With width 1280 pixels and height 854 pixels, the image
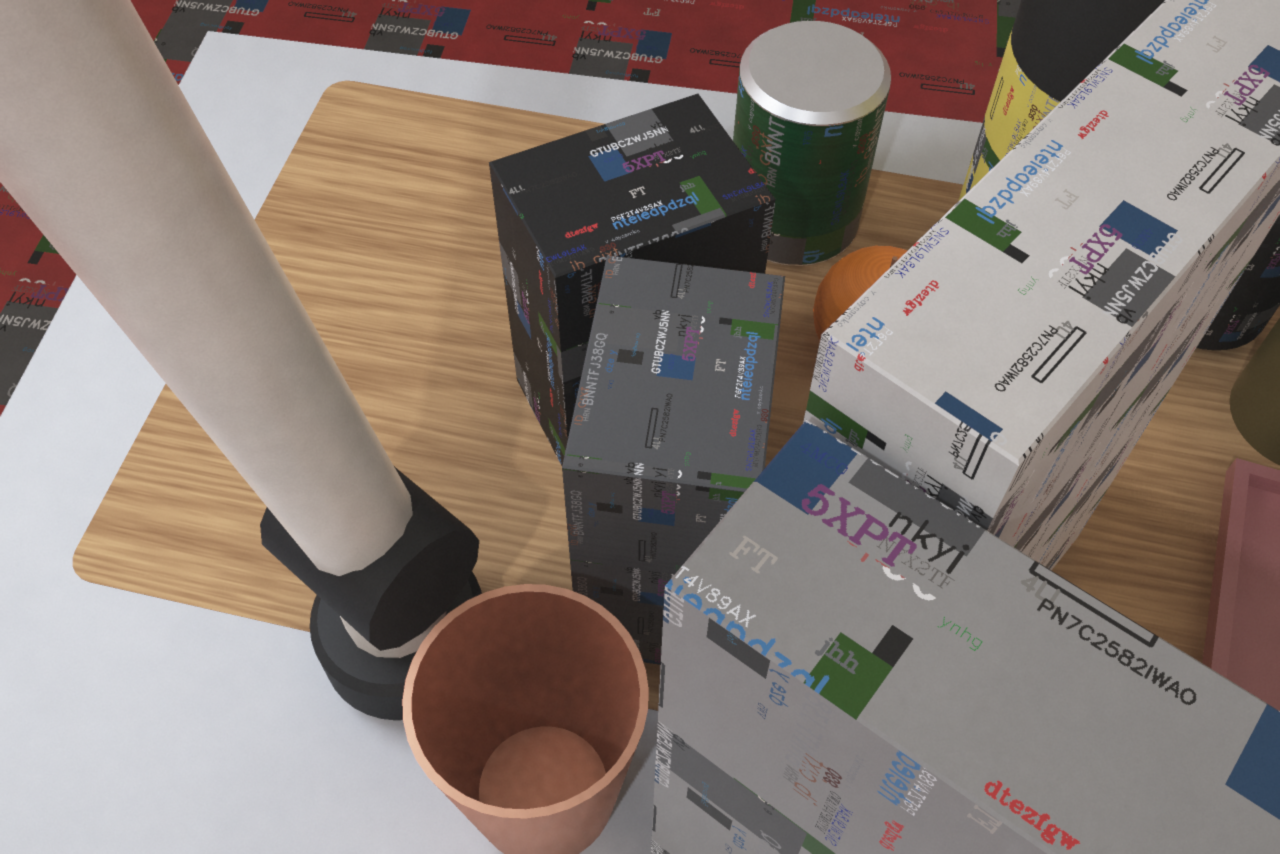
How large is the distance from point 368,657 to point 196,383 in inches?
8.59

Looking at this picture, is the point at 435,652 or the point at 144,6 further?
the point at 144,6

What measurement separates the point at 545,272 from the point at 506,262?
0.069 meters

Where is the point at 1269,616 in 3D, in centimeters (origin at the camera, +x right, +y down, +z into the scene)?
(28.5, 8.6, 56.9)

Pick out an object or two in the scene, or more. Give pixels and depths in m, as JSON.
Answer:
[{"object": "cup", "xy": [528, 715], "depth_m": 0.528}]

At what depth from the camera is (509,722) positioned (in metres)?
0.526

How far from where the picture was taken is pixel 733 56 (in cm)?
180.0

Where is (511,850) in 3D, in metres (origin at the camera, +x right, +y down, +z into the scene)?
(-0.050, 0.164, 0.485)

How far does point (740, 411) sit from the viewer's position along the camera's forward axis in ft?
1.442

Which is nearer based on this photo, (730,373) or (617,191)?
(730,373)

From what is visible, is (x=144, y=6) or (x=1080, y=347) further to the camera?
(x=144, y=6)

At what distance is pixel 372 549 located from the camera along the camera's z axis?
441 millimetres

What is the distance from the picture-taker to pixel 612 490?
0.435 meters

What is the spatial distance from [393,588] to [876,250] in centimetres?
30.1

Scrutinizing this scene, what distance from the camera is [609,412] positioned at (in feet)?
1.440

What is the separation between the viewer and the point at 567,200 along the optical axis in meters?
0.500

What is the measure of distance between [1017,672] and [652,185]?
294mm

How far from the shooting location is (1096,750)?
25.3 centimetres
